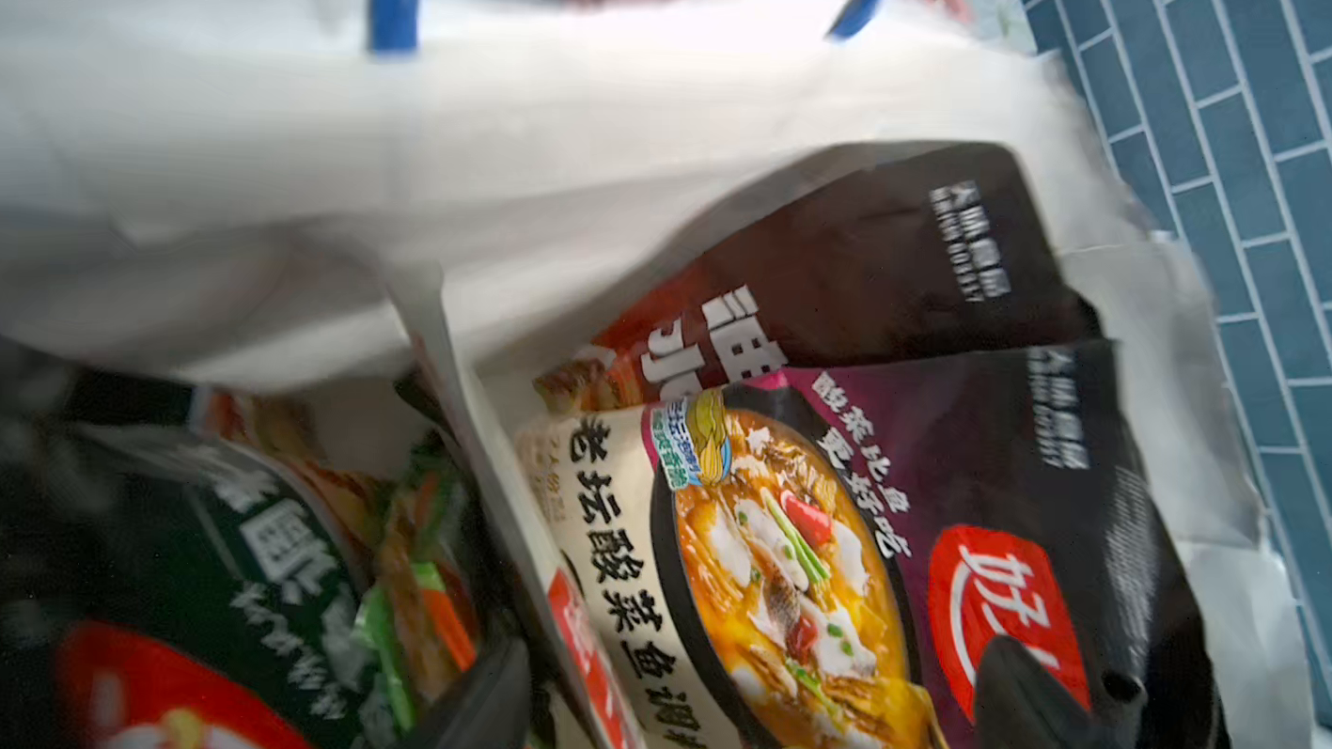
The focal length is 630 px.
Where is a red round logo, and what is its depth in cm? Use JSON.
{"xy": [992, 586], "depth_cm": 15.9}
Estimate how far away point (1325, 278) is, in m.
0.546
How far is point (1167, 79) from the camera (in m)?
0.594
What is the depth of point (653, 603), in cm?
22.1
